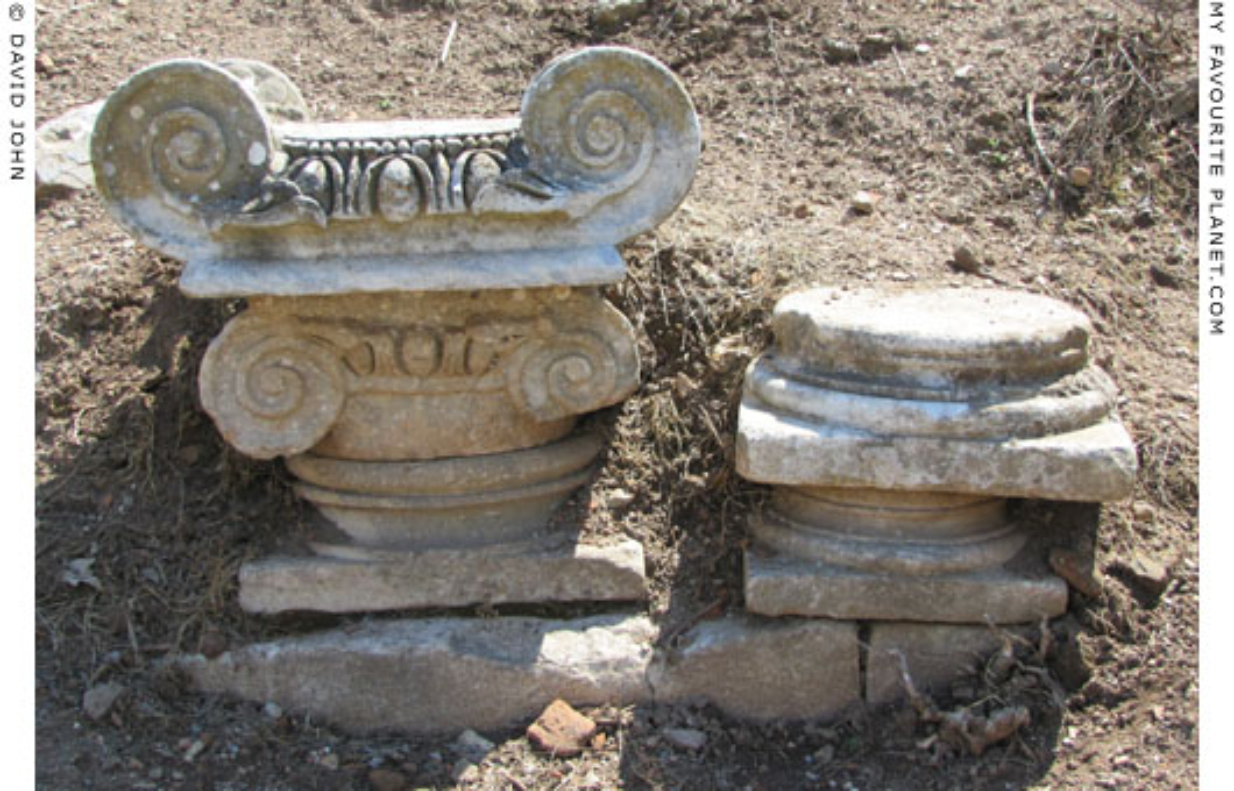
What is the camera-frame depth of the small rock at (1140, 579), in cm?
334.0
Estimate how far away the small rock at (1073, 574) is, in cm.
324.6
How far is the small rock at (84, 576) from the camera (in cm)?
342.3
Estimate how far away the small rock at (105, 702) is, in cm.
322.1
